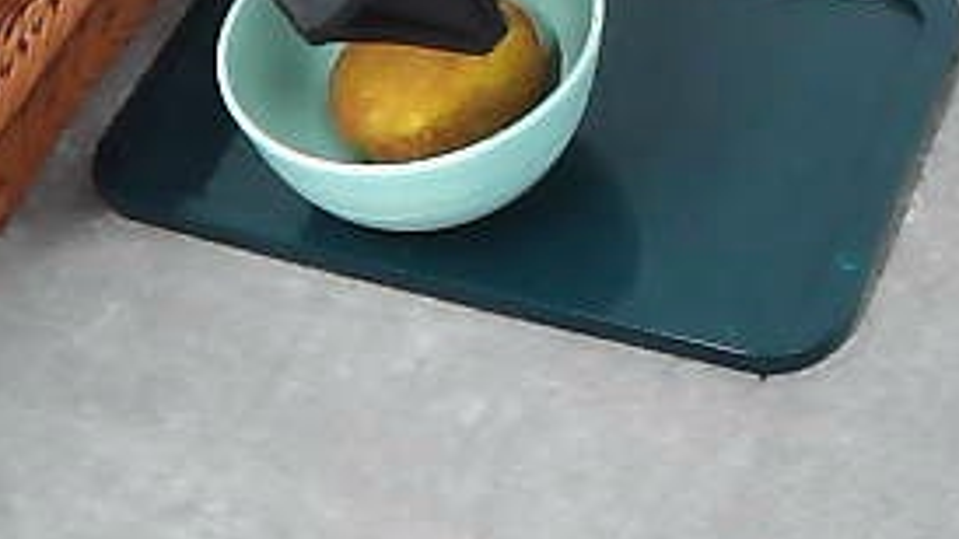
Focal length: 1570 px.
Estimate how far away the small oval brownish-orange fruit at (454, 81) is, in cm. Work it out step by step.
Actual span ≈ 7.1 cm
Edges: (333, 119), (550, 51)
Apparent span = √((550 − 333)² + (119 − 51)²) = 227 px
Distance = focal length × actual span / apparent span = 1570 × 7.1 / 227 = 49.1 cm
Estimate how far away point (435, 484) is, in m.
0.46
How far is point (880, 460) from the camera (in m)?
0.44
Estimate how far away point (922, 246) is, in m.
0.47
